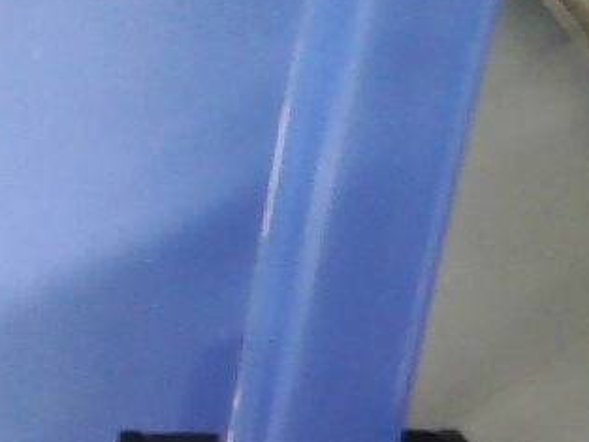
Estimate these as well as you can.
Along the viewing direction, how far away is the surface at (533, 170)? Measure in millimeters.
1195 mm
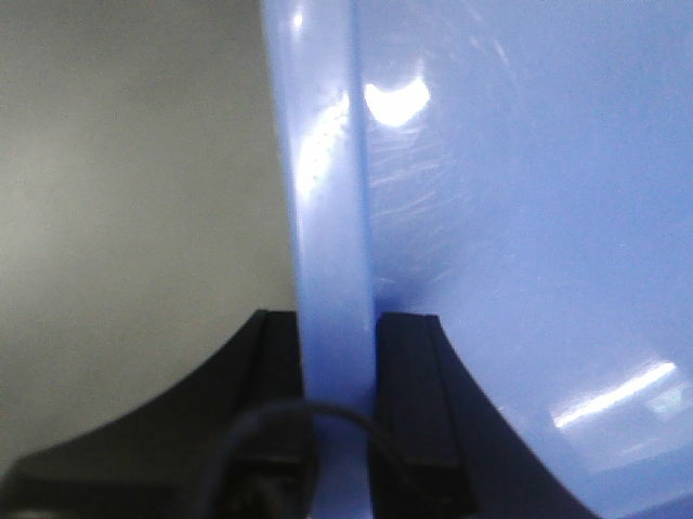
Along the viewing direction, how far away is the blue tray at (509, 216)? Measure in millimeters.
161 mm
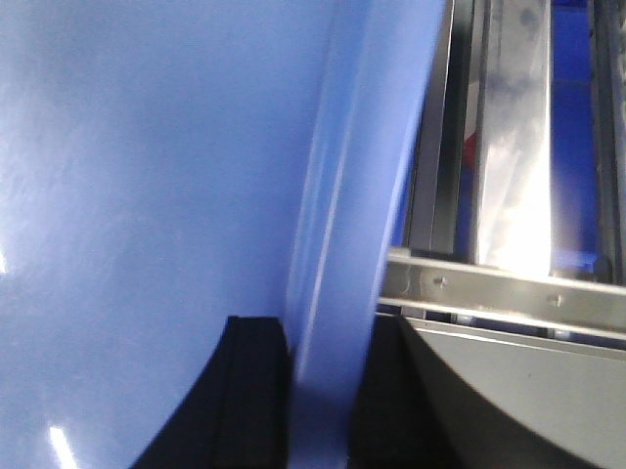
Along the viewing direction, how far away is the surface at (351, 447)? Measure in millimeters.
72 mm
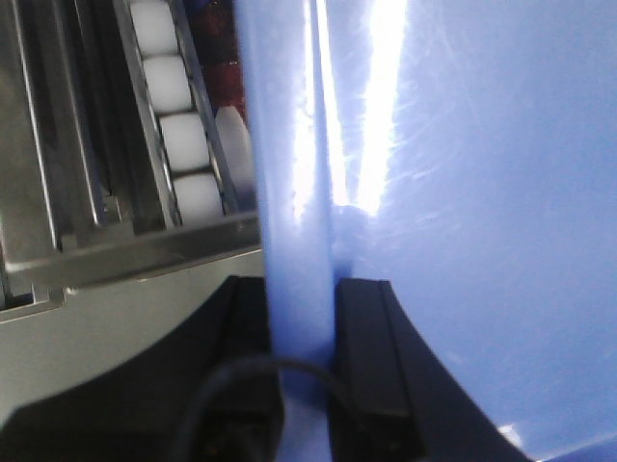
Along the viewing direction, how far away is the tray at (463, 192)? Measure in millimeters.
142 mm
